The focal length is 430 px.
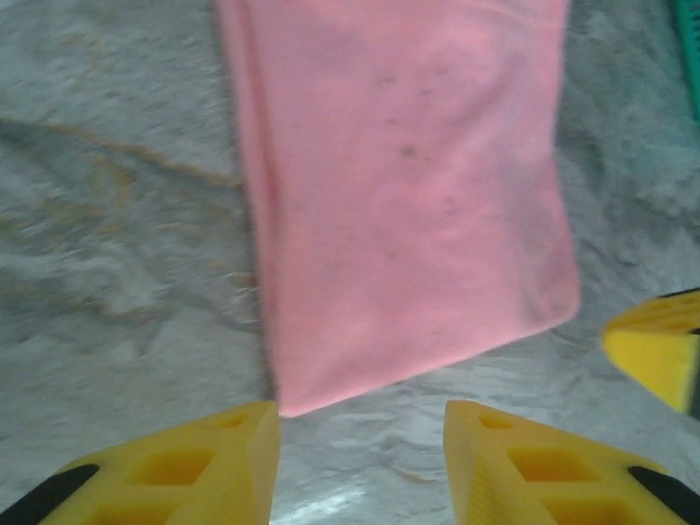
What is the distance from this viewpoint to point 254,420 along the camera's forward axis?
0.258 feet

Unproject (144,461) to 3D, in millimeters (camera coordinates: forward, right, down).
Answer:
(67, -33, 31)

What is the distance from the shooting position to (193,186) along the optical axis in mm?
152

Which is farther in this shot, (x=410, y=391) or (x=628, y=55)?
(x=628, y=55)

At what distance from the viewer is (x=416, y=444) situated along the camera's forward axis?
0.19m

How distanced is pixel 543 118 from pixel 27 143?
0.27 metres

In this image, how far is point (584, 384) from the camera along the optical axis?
0.28 meters

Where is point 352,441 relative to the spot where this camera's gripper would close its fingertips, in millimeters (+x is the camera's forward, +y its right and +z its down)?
(82, -2, 38)

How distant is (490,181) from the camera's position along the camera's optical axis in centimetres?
23.5

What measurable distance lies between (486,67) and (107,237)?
0.21m

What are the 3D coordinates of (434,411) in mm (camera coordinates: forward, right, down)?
(202, 37, 70)

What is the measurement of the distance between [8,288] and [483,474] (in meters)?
0.13

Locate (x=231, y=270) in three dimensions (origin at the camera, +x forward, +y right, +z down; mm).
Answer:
(156, -45, 3)

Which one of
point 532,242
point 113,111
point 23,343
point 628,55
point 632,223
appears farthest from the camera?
point 628,55

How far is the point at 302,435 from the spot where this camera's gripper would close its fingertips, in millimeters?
80

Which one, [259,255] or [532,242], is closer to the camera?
[259,255]

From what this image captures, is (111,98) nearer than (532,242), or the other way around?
(111,98)

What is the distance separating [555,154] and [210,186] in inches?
9.26

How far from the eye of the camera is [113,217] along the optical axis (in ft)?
0.45

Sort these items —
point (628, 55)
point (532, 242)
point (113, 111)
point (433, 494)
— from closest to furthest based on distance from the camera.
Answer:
point (113, 111) → point (433, 494) → point (532, 242) → point (628, 55)

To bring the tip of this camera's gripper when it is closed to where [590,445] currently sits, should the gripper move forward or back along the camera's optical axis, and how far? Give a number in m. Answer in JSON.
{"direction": "back", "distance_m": 0.024}

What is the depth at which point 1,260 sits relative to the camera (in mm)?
119

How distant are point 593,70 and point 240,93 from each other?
0.993 feet

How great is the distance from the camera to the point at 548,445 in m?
0.07

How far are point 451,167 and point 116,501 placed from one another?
0.653 feet

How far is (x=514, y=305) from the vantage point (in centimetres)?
23.1

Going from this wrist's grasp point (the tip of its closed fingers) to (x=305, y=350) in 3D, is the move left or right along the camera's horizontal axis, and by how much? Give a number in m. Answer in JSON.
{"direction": "left", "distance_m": 0.020}
